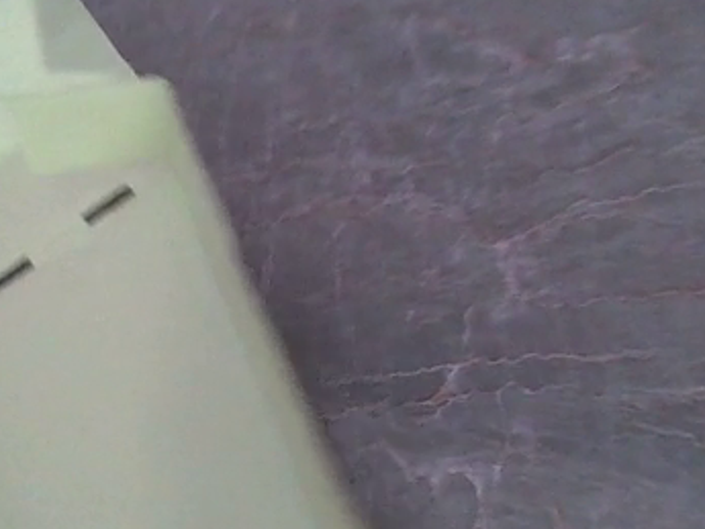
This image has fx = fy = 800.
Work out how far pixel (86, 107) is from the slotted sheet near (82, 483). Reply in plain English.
The vector from pixel (86, 107) to the slotted sheet near (82, 483) has a length of 4.6 inches.
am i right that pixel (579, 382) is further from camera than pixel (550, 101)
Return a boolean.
False
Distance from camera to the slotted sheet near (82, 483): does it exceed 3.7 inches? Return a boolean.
True
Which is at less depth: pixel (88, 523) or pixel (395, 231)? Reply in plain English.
Comparing pixel (88, 523) with pixel (395, 231), the nearer to the camera is pixel (88, 523).
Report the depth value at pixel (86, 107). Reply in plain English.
The distance from the camera to pixel (86, 107) is 9.9 inches.
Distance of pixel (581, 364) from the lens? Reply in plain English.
Along the camera's viewing axis, pixel (581, 364) is 9.5 inches out.
